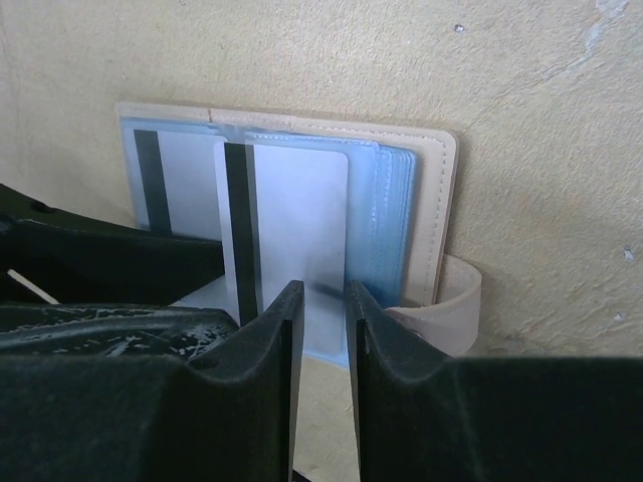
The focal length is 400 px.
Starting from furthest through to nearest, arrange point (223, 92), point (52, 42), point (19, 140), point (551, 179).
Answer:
point (19, 140) → point (52, 42) → point (223, 92) → point (551, 179)

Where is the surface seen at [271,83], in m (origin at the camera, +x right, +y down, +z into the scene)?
(-0.021, -0.060, 0.146)

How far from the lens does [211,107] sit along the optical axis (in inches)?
6.44

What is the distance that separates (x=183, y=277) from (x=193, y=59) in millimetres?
92

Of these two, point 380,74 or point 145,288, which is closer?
point 380,74

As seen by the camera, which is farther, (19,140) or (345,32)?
(19,140)

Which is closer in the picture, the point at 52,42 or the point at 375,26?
the point at 375,26

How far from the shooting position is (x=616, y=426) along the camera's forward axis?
31mm

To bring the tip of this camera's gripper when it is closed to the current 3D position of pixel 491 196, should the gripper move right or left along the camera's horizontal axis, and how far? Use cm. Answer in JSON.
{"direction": "right", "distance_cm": 5.2}

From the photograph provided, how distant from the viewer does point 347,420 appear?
0.186m

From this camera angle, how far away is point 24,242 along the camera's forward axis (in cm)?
15.3

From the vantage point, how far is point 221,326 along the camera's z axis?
135mm

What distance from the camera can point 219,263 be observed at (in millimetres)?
175

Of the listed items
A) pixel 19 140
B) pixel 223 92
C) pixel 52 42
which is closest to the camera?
pixel 223 92

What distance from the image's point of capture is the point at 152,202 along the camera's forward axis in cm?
18.7

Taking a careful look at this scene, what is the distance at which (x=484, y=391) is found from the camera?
1.28 inches

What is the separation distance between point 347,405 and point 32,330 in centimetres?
12.7

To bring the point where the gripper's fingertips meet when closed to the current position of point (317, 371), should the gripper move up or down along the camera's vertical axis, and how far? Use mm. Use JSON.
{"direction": "down", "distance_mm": 43}

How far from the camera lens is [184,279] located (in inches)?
6.92

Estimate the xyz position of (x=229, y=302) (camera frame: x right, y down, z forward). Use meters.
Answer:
(-0.045, 0.026, 0.181)

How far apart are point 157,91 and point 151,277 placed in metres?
0.083

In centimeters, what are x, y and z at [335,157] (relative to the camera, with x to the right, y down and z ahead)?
(0.2, -3.1, 13.6)

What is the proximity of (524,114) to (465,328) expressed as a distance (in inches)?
2.72

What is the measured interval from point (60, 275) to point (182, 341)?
0.076 m

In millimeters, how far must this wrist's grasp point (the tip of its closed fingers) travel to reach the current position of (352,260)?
15

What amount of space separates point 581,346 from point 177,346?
0.129 m

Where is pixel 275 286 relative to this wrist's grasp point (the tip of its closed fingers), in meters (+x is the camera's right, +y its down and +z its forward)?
(-0.021, 0.001, 0.017)
